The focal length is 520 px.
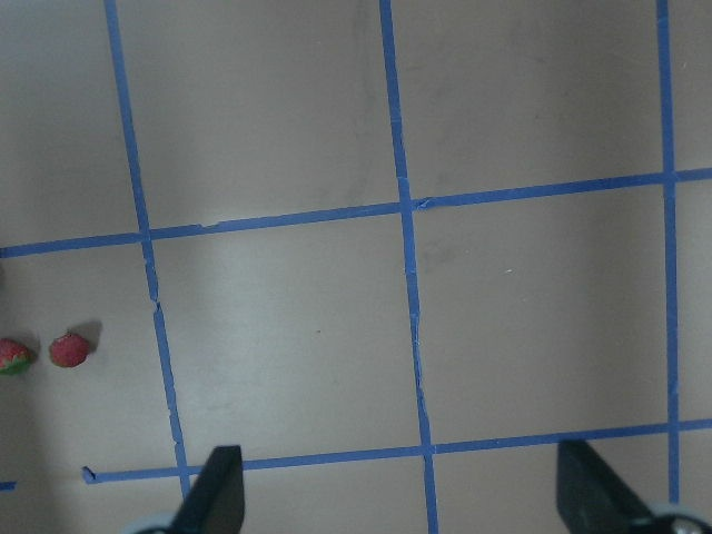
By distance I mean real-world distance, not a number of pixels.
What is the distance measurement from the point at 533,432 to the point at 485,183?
0.803 feet

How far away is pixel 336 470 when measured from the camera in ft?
1.681

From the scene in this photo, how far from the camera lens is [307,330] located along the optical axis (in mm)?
493

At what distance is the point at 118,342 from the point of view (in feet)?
1.637

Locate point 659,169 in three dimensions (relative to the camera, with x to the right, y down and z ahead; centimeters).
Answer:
(27.2, -9.0, 46.4)

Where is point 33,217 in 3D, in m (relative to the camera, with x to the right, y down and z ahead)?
(-0.305, -0.049, 0.485)

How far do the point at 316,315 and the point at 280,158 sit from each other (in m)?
0.150

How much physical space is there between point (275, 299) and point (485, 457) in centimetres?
25.7

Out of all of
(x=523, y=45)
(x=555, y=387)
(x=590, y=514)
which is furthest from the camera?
(x=555, y=387)

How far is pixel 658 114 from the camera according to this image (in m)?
0.457

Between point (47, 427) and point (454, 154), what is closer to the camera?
point (454, 154)

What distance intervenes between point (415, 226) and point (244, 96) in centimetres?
19.5

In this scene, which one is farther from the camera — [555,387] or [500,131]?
[555,387]

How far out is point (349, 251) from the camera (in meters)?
0.482

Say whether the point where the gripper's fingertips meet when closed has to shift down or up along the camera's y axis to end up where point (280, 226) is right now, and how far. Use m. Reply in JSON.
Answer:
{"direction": "up", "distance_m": 0.097}

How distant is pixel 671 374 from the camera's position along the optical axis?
1.606 feet

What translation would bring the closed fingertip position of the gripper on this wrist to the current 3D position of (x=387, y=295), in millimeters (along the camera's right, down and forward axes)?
(16, -33, 326)

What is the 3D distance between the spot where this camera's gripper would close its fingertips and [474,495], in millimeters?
403

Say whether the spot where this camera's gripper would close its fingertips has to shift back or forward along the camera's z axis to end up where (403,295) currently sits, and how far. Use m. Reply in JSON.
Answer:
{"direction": "forward", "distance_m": 0.326}

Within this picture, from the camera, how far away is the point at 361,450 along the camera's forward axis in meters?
0.508

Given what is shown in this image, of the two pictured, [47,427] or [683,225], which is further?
[47,427]

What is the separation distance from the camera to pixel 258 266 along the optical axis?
1.594ft

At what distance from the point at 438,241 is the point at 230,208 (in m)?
0.195

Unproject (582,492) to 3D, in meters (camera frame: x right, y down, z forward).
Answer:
(0.056, 0.056, 0.129)

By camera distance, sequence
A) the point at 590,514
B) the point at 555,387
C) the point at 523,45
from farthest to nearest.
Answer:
the point at 555,387 > the point at 523,45 > the point at 590,514

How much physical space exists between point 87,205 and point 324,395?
28.7 cm

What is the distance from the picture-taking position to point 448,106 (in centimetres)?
46.1
